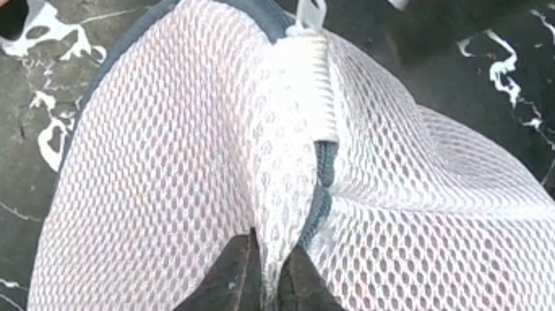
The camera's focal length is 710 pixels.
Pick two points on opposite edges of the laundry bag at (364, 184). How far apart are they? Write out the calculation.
Physical size ≈ 15.2 cm
Edge pixels: (59, 179), (542, 188)
Size in the image = sqrt((542 - 59)^2 + (188 - 179)^2) = 483 px
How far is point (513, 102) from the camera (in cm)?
35.0
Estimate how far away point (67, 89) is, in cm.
29.3
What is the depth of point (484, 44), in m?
0.346
